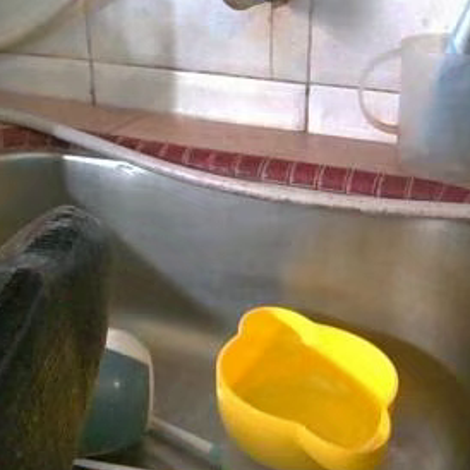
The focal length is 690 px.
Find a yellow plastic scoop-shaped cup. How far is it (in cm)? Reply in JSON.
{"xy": [304, 388], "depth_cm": 46.2}
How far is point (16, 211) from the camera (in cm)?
52.3
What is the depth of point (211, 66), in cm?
54.8
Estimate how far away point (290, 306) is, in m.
0.49
